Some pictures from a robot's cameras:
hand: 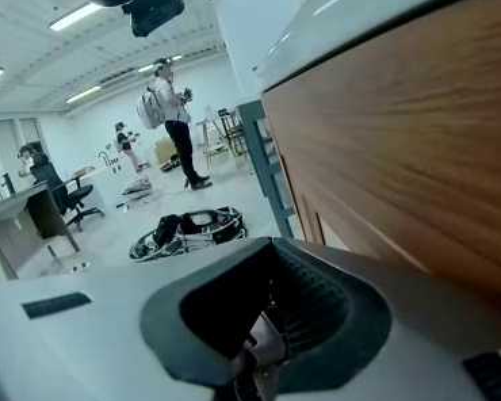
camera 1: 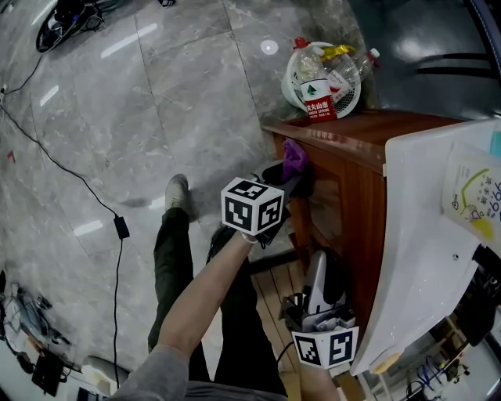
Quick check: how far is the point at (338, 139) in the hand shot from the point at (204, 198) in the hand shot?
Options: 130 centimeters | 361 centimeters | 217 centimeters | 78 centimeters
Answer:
217 centimeters
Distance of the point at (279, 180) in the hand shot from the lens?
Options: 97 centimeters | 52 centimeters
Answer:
97 centimeters
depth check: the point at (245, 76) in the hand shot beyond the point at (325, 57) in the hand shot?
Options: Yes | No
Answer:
Yes
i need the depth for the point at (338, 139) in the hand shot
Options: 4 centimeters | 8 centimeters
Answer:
8 centimeters
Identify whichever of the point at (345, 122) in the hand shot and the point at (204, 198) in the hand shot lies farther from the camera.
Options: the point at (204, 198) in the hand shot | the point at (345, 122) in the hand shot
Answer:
the point at (204, 198) in the hand shot
